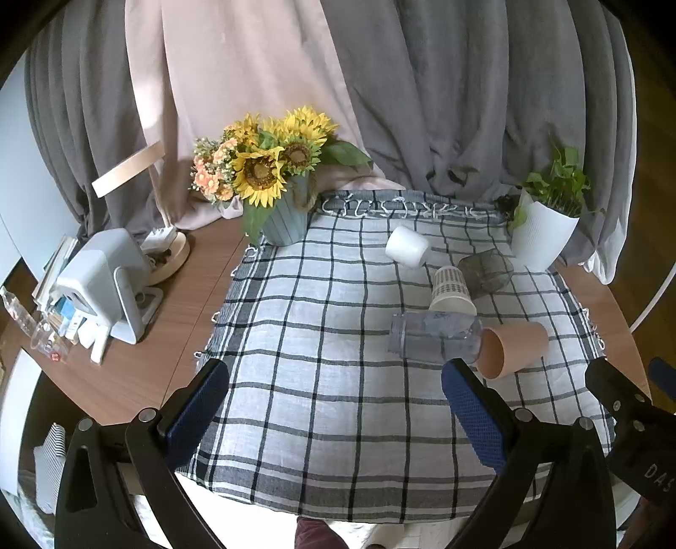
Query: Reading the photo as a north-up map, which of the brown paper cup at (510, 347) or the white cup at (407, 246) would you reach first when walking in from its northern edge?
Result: The white cup
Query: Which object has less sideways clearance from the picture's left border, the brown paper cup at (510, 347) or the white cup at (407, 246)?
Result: The white cup
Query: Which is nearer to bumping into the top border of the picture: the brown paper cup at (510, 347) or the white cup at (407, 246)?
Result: The white cup
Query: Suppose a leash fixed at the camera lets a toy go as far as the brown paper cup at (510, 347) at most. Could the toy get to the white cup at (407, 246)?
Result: No
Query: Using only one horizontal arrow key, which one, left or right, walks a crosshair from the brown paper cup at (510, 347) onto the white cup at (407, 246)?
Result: Left
